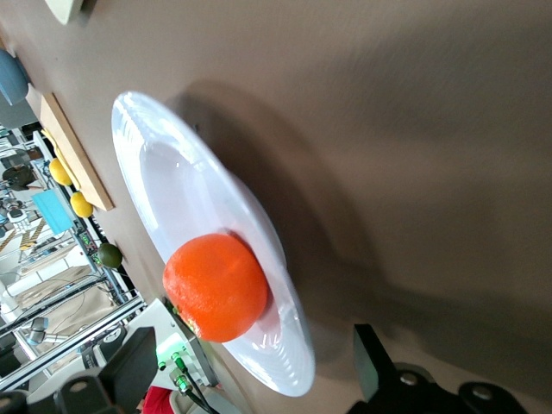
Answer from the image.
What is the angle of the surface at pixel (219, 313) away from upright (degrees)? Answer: 35
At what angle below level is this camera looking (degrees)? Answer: 30
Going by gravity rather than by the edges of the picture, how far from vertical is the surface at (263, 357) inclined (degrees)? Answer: 59
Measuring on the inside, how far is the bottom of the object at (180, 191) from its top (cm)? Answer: 3.1
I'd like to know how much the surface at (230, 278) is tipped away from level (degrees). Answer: 79
